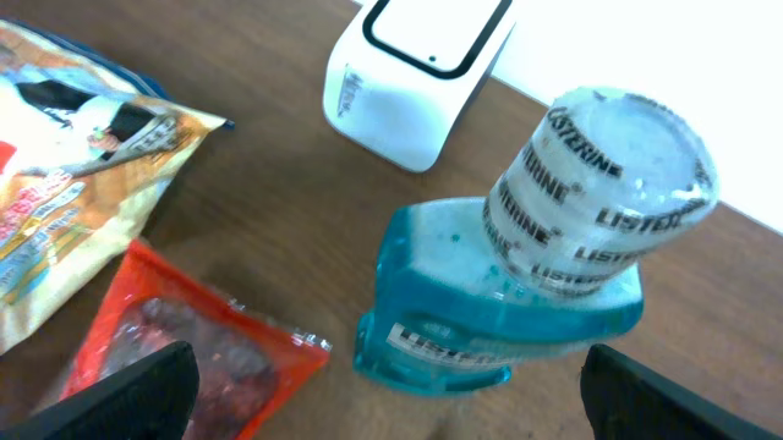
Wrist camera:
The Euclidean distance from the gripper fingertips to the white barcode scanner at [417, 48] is 8in.
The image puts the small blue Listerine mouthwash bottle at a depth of 4in.
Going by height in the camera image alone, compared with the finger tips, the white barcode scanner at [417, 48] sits higher.
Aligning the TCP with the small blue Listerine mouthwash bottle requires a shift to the right.
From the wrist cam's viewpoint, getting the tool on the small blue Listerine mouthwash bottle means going up.
